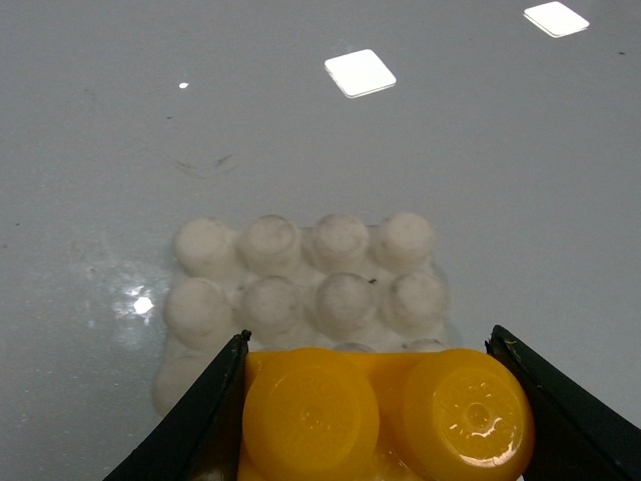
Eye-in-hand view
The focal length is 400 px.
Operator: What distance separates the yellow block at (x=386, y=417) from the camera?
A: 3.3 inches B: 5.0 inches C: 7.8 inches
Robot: A
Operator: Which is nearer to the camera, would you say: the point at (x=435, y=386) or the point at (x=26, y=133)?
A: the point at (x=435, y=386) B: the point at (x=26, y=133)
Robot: A
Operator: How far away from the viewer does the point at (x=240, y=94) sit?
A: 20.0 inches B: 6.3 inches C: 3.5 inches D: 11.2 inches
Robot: D
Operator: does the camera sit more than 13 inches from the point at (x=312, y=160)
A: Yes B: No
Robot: B
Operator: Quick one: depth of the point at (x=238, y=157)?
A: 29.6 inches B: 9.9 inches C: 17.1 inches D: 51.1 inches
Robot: B
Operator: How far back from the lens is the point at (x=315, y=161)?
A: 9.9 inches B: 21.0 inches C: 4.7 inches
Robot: A
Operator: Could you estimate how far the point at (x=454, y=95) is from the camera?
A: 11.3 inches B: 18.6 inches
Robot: A
